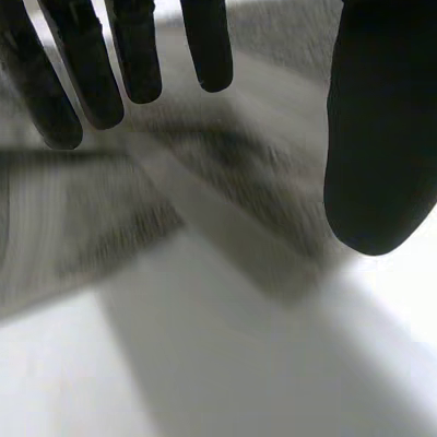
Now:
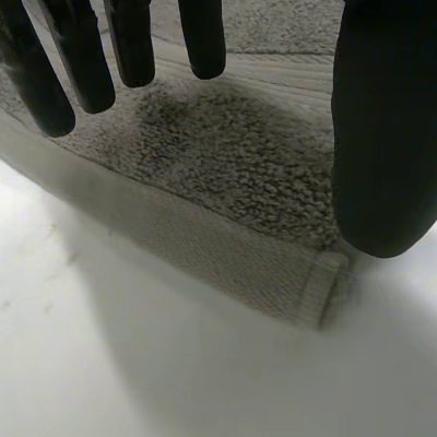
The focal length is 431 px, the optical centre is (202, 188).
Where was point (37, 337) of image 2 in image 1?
out of view
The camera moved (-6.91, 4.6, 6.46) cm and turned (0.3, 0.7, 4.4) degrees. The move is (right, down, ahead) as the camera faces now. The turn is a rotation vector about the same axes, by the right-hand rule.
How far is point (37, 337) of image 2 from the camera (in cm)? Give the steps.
Match in image 1: out of view, so can't triangulate
Depth ≈ 13.8 cm
